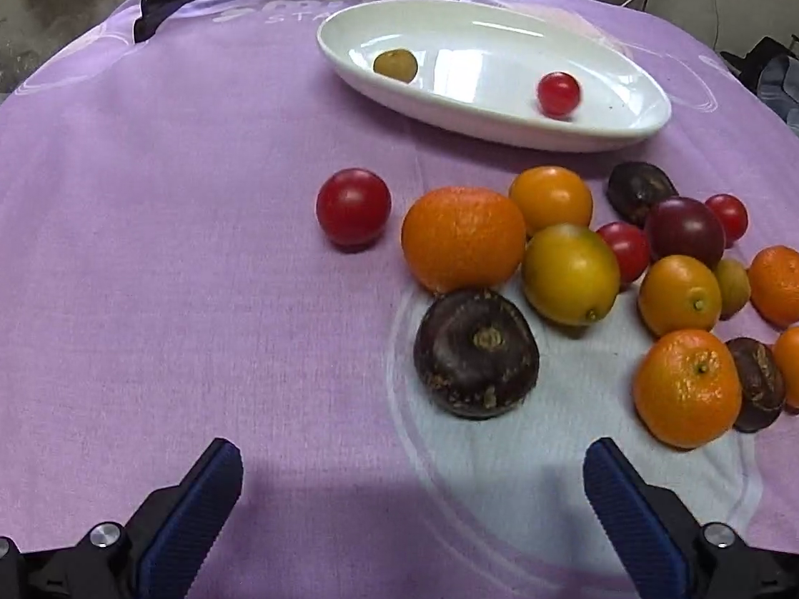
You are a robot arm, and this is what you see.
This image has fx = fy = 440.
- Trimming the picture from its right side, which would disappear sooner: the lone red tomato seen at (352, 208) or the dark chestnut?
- the dark chestnut
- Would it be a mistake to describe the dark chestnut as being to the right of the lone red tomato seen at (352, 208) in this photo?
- no
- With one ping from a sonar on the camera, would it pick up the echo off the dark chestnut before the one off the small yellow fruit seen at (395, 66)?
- yes
